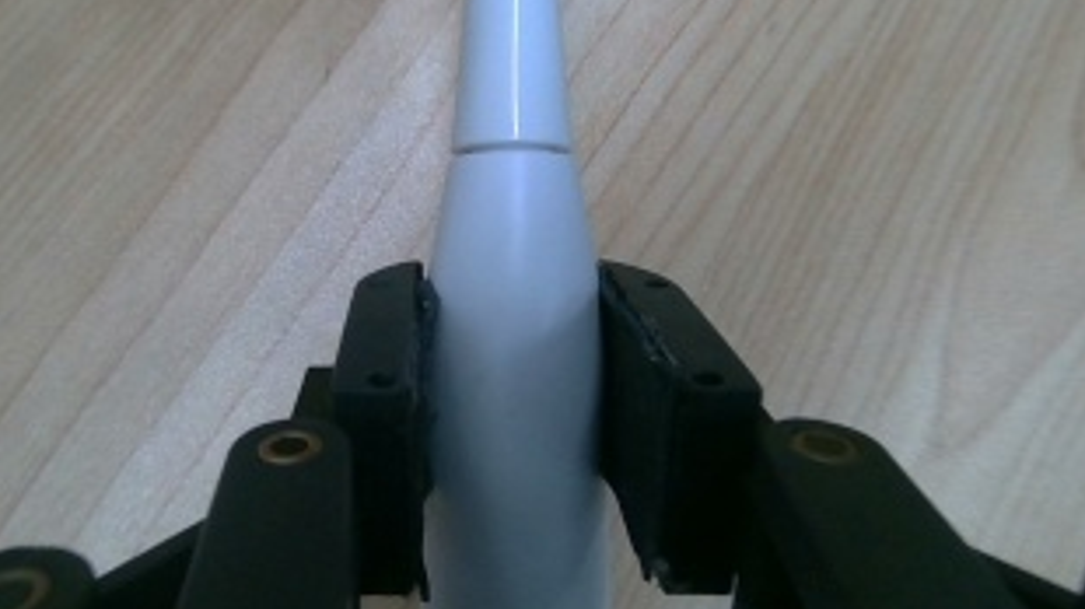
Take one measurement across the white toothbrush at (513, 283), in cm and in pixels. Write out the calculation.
Real span ≈ 2.0 cm
Opposite edges: (435, 283), (596, 283)
Span in pixels = 596 - 435 = 161 px
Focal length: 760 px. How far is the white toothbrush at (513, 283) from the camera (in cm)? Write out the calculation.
Distance from the camera = focal length * real span / span in pixels = 760 * 2.0 / 161 = 9.4 cm
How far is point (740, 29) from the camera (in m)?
0.132
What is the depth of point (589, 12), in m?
0.131
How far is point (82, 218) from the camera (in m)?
0.126
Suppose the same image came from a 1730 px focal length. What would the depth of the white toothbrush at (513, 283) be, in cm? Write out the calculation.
Distance from the camera = focal length * real span / span in pixels = 1730 * 2.0 / 161 = 21.5 cm
